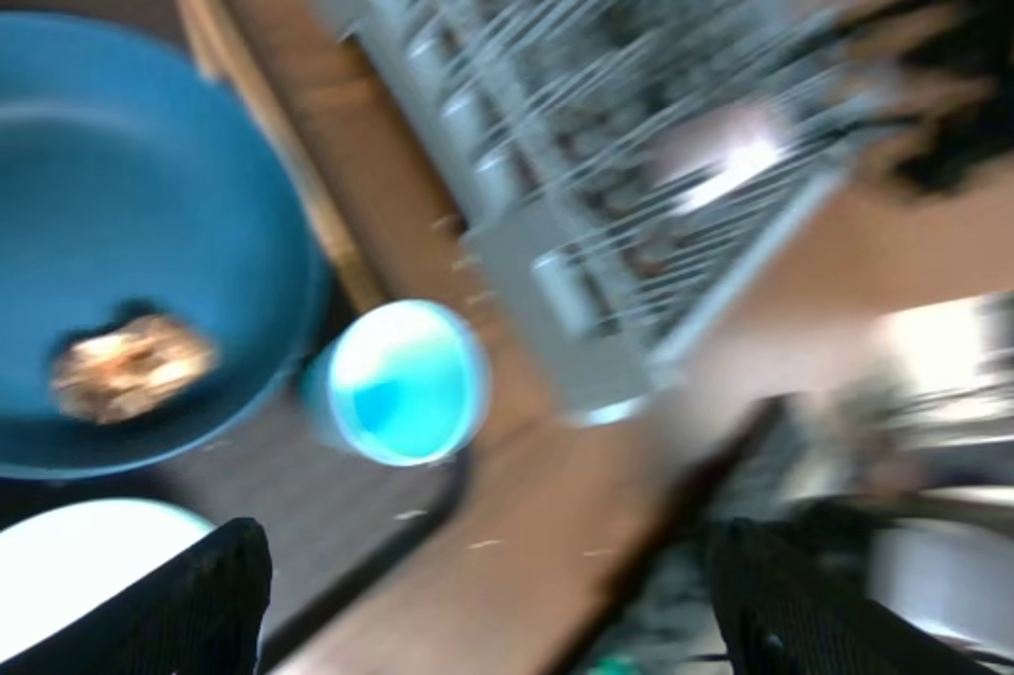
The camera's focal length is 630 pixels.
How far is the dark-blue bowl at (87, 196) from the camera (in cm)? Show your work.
Real span ≈ 20.1 cm
Edges: (101, 23), (101, 472)
Span in the image = 472 − 23 = 449 px
Distance = focal length × real span ÷ span in the image = 630 × 20.1 ÷ 449 = 28.2 cm
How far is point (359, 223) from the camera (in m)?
0.398
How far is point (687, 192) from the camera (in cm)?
48.9
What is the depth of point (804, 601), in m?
0.071
